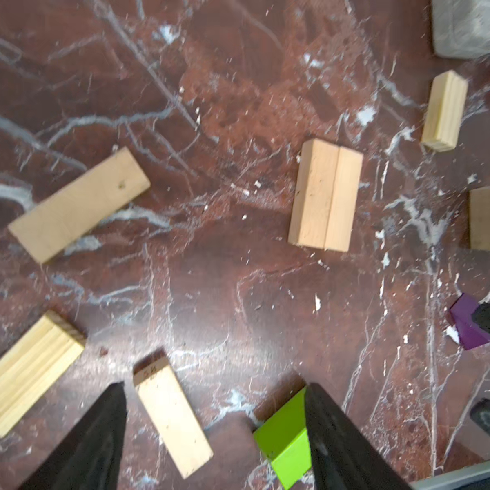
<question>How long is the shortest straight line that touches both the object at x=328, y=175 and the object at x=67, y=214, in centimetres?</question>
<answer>10.8 centimeters</answer>
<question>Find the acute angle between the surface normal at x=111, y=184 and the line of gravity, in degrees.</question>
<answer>1°</answer>
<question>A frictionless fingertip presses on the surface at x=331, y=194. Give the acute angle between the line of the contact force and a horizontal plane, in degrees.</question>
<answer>89°</answer>
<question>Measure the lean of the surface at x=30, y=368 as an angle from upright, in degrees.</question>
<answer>88°</answer>
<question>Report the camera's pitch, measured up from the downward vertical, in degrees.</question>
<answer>26°</answer>
